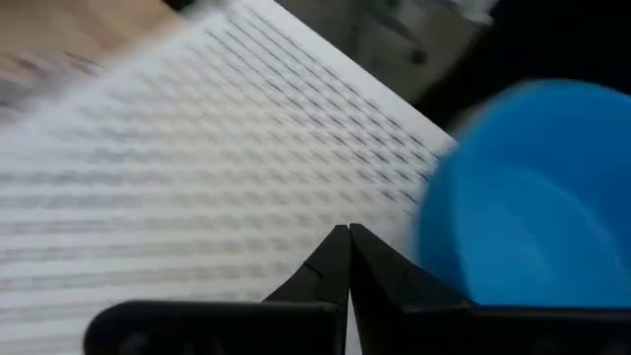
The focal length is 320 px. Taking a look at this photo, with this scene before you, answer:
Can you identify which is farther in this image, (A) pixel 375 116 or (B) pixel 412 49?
(B) pixel 412 49

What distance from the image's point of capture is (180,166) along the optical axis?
0.505 ft

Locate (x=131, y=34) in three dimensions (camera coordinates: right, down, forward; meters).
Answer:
(-0.219, -0.173, 0.371)

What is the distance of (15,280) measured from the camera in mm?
123

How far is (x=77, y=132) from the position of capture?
0.496ft

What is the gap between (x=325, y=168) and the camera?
0.167 metres

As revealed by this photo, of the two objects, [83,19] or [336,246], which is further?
[83,19]

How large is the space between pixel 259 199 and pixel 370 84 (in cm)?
10.0

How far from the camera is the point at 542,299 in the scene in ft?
0.486

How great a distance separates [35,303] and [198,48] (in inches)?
5.69

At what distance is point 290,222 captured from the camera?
0.500 ft

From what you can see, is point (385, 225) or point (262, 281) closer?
point (262, 281)

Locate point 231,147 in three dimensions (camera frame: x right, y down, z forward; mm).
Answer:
(-44, -17, 163)

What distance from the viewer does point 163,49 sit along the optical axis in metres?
0.180

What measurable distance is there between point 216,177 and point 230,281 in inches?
1.95

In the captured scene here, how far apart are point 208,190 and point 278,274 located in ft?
0.169

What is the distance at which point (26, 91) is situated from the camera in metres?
0.284
